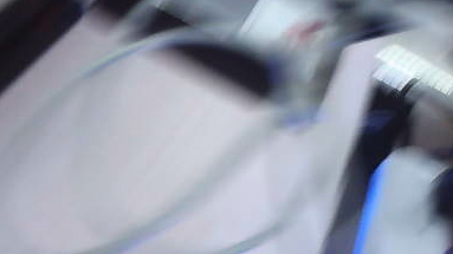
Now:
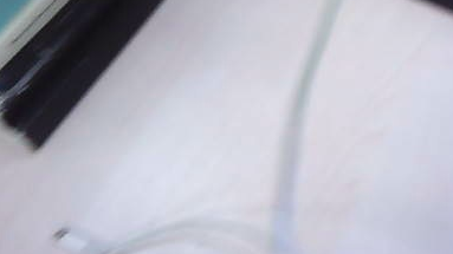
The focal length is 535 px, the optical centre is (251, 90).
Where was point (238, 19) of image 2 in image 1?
[84, 108]
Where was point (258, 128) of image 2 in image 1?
[96, 215]
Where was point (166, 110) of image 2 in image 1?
out of view
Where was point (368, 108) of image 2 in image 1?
[203, 197]
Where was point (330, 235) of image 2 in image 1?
out of view
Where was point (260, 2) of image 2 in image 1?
[107, 94]
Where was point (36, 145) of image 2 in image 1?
out of view
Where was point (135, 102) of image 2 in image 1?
out of view
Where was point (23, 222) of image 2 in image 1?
out of view
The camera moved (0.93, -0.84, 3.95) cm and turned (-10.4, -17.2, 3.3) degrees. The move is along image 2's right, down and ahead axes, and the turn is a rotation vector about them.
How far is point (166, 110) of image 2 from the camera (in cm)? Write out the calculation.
Same point in image 1: out of view, so can't triangulate
Estimated depth ≈ 42.7 cm
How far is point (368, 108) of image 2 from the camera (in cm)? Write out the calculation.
Same point in image 1: (203, 197)
Lens distortion: small
Without the rotation = (203, 197) rotated by (10.4, 17.2, -3.3) degrees = (369, 97)
Parallax in y = 97 - 108 = -11 px
Pixels from centre = 97 - 90 = 7 px
Depth = (focal length * move down - pixels from centre * move ahead) / parallax = (535 * (-0.84) - 7 * 3.95) / (-11) = (-449.4 - 27.65) / (-11) = -477.05 / (-11) = 43.4 cm
